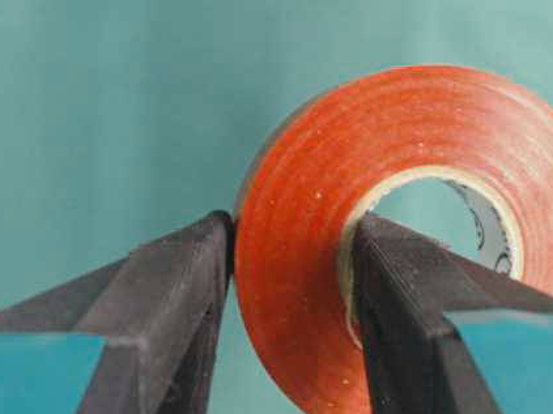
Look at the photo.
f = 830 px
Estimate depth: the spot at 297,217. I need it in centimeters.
Roughly 14.5cm
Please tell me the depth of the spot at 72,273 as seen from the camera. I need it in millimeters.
Roughly 238mm
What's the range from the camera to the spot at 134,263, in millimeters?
Roughly 120mm
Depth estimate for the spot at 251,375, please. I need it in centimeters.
Roughly 24.6cm
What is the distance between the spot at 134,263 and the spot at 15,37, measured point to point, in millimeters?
Roughly 137mm
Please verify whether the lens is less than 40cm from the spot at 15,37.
Yes
